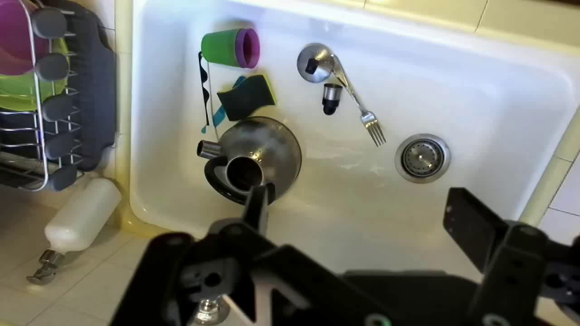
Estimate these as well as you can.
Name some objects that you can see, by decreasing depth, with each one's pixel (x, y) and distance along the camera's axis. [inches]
1. metal sink strainer: [423, 158], 28.0 in
2. green sponge: [255, 92], 27.9 in
3. metal fork: [368, 119], 27.2 in
4. black silver bottle stopper: [332, 92], 26.5 in
5. purple plastic cup: [247, 49], 26.5 in
6. metal kettle lid: [315, 63], 26.0 in
7. metal kettle: [255, 151], 25.8 in
8. green plastic cup: [239, 47], 25.4 in
9. white soap dispenser: [74, 227], 22.9 in
10. green bowl: [17, 93], 21.8 in
11. dish rack: [50, 146], 21.7 in
12. purple plastic cup: [16, 55], 20.0 in

